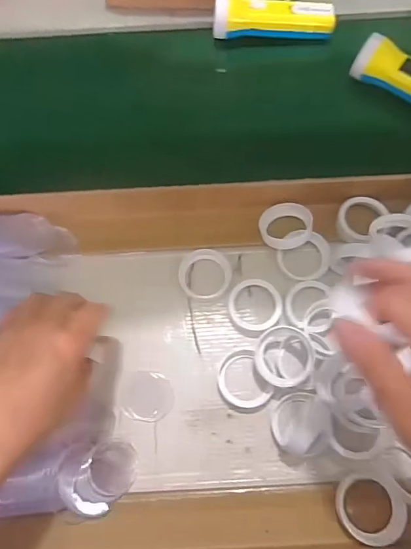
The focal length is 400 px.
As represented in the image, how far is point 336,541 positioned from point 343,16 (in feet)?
2.138

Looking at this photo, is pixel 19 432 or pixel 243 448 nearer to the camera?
pixel 19 432

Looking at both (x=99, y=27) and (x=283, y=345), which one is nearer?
(x=283, y=345)

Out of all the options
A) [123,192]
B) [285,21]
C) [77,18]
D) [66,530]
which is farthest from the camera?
[77,18]

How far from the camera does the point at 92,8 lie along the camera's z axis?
0.591 m

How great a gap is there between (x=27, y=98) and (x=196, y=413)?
1.738 ft

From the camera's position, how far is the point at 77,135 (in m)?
0.671

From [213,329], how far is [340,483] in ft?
0.580

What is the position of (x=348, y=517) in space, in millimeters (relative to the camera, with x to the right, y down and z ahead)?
(119, 203, 338)

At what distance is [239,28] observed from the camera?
20.88 inches

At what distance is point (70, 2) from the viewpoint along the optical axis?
59.2 cm

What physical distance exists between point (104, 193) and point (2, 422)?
25.4 cm

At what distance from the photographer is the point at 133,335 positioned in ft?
1.354

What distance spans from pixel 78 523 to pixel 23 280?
0.231 m

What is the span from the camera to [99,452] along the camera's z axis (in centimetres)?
36.4

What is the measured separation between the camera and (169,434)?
377 millimetres

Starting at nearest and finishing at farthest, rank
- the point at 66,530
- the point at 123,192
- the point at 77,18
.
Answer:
1. the point at 66,530
2. the point at 123,192
3. the point at 77,18

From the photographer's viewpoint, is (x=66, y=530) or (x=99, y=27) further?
(x=99, y=27)

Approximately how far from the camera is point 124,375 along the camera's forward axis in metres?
0.395

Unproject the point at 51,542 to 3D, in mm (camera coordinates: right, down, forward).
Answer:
(-129, 225, 340)

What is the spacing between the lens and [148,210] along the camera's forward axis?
440 mm

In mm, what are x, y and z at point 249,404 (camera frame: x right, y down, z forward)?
(42, 123, 383)

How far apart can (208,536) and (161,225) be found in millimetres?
305
